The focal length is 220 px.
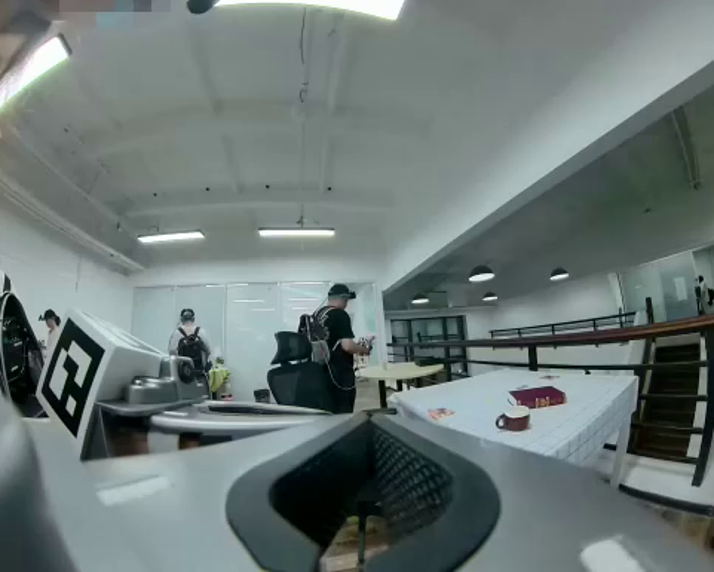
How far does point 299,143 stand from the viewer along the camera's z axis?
280.0 cm

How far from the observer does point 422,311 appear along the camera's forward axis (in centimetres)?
668.3

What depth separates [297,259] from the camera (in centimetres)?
446.2

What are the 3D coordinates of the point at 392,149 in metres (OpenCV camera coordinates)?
(0.490, -1.981, 2.973)

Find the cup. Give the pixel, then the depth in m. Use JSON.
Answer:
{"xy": [512, 418], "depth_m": 0.548}

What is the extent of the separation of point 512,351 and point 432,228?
19.520 ft

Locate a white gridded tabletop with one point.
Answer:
(582, 434)

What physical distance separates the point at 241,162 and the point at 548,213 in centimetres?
537.1

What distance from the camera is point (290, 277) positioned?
14.350ft

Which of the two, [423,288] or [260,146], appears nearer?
[260,146]

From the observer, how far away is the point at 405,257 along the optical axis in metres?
3.696

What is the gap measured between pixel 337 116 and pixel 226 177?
2.002 metres

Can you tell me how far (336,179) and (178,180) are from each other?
260.5 centimetres

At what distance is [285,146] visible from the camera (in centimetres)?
281.8

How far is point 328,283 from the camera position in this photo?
451.1 cm

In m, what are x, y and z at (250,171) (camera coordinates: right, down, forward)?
(-1.667, -1.793, 3.172)

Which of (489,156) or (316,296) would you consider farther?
(316,296)

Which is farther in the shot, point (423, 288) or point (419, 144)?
point (423, 288)

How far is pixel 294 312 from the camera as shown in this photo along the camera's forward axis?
14.025 ft
